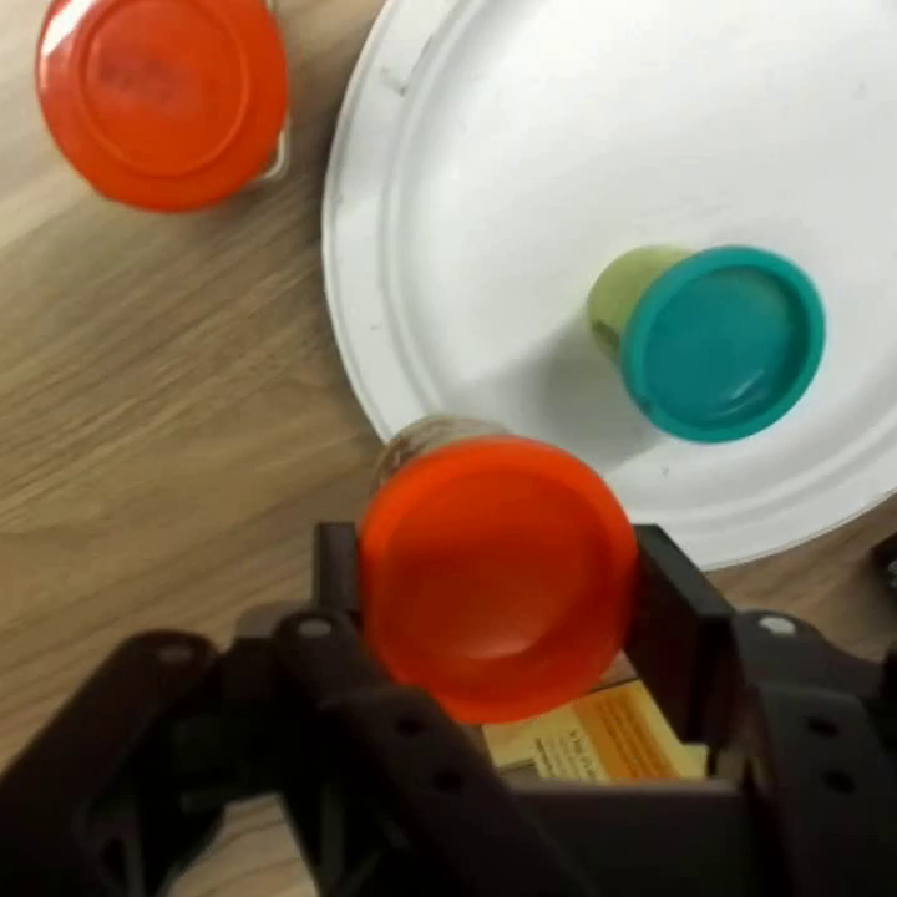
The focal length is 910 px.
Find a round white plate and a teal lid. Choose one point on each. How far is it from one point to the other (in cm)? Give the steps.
Round white plate: pixel (865, 135), depth ≈ 26.5 cm
Teal lid: pixel (721, 350), depth ≈ 23.4 cm
Difference across the image ≈ 8.6 cm
Depth difference = 26.5 - 23.4 = 3.1 cm
Distance = sqrt(difference across the image^2 + depth difference^2) = sqrt(8.6^2 + 3.1^2) = 9.1 cm
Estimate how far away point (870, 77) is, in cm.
25.9
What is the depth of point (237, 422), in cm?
29.1
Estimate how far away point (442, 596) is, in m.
0.159
